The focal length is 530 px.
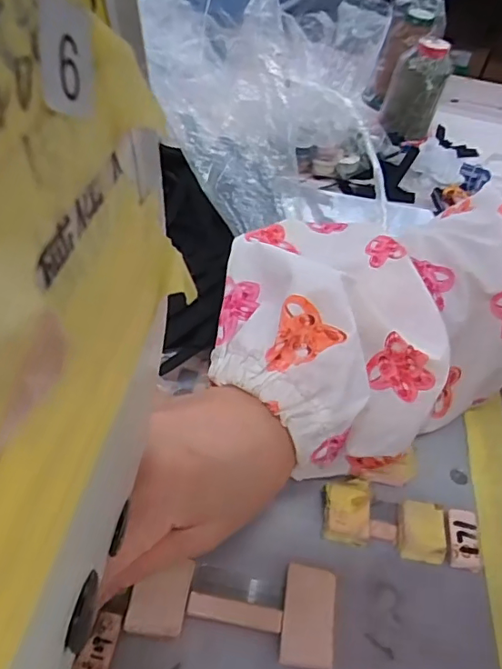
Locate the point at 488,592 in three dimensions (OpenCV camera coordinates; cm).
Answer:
(10.6, 11.5, 23.5)

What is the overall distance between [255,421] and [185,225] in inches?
7.13

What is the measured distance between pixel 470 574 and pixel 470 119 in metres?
0.546

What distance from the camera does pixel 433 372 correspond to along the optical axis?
0.750 ft

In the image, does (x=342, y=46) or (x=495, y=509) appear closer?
(x=495, y=509)

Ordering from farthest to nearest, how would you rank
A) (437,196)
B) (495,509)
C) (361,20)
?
(361,20)
(437,196)
(495,509)

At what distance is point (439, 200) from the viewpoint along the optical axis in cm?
46.3

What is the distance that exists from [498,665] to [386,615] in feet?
0.151

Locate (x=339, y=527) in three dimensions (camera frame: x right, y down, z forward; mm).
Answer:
(41, 89, 242)

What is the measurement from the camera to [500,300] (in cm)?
26.4

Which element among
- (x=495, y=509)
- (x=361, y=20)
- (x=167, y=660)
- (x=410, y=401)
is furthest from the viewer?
(x=361, y=20)

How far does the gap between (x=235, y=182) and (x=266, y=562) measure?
0.224m

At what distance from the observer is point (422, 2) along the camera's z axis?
55.2cm

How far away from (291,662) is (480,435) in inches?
6.29

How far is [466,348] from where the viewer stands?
0.272 metres

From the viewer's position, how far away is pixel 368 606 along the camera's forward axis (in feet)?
0.752

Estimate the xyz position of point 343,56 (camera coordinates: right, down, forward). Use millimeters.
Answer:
(88, -266, 504)

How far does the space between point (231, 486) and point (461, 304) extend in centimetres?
15.4

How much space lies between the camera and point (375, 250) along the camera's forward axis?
0.907 feet

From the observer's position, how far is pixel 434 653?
0.218m

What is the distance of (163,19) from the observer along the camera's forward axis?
1.228 ft

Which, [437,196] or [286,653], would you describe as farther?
[437,196]
